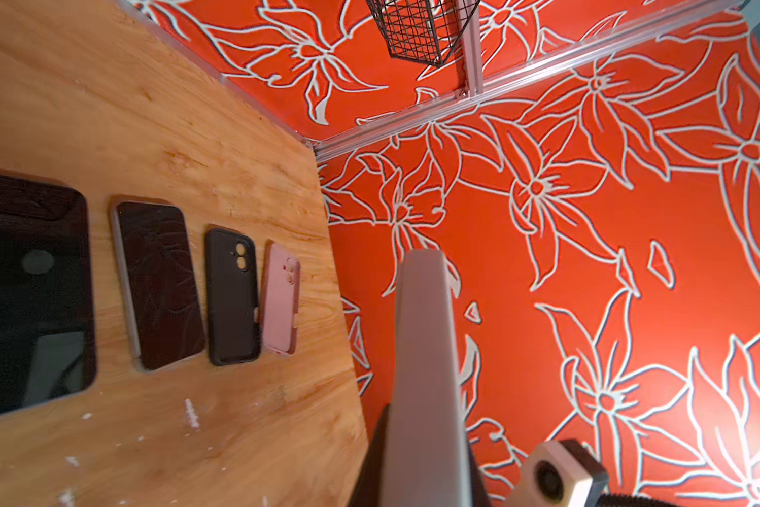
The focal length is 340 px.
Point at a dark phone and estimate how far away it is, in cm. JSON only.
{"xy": [23, 332], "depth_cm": 22.6}
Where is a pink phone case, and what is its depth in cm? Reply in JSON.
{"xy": [280, 294], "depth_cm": 51.0}
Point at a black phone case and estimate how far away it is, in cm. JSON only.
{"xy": [233, 332], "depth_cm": 39.8}
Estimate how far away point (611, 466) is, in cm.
62.6
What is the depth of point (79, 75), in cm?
31.3
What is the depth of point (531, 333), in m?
0.689
